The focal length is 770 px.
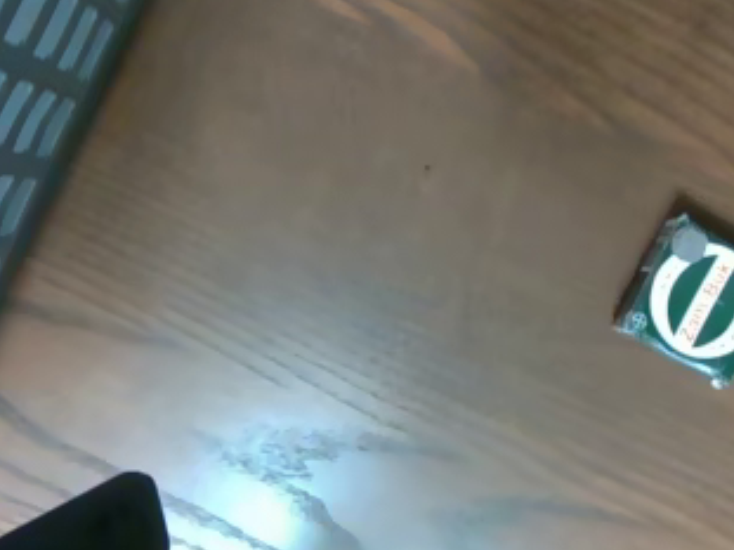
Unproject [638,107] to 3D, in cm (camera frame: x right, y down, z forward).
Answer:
(13.9, -8.7, 37.6)

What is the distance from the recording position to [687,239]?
351 mm

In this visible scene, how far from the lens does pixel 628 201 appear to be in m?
0.377

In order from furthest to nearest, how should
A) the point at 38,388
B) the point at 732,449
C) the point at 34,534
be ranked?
the point at 38,388 → the point at 732,449 → the point at 34,534

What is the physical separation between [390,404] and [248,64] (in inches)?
7.17

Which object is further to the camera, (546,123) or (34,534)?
(546,123)

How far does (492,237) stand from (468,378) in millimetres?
72

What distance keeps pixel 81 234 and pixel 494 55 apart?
0.720ft

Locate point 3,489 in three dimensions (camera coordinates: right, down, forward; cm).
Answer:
(-16.8, 10.2, 41.0)

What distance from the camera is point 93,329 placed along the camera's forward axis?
1.325 feet

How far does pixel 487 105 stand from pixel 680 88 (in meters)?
0.102

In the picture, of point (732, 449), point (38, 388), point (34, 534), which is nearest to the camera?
point (34, 534)

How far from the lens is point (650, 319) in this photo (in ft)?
1.162

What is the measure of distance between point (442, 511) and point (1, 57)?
0.888ft

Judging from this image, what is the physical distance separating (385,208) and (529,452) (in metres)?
0.143

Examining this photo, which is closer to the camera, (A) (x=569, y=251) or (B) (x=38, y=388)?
(A) (x=569, y=251)

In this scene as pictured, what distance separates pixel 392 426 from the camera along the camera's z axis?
1.284ft

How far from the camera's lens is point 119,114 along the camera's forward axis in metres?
0.400

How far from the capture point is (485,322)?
0.386 meters

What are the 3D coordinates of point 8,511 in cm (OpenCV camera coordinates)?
(-16.6, 11.2, 41.0)

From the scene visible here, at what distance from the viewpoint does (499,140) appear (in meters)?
0.383

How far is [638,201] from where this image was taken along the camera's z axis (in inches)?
14.83
